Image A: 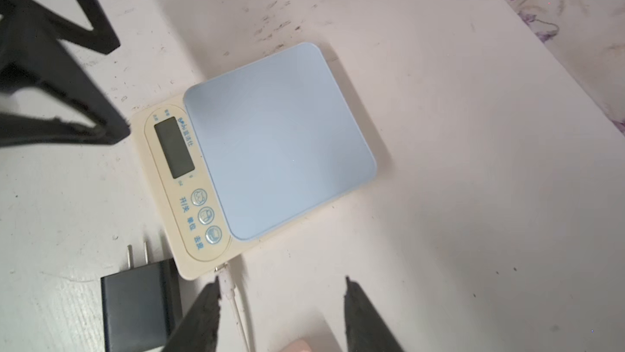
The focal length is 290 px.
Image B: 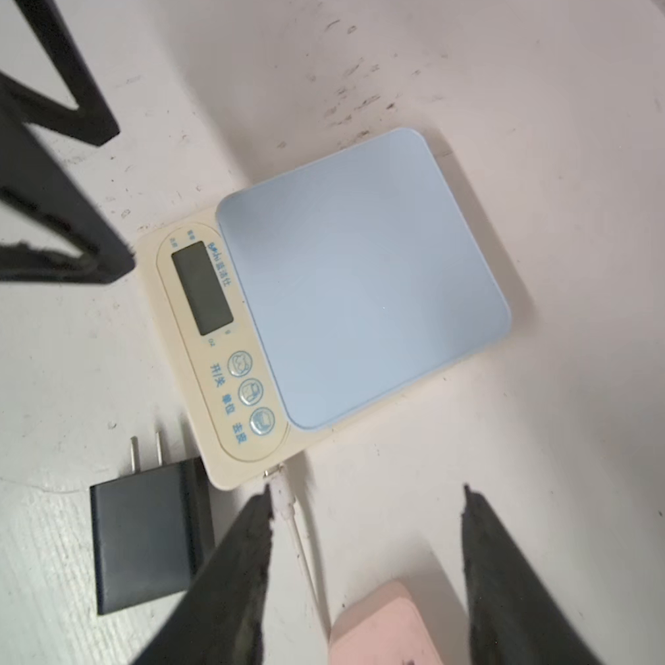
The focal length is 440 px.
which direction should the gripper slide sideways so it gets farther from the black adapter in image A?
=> Right.
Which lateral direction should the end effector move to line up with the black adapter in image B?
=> Left.
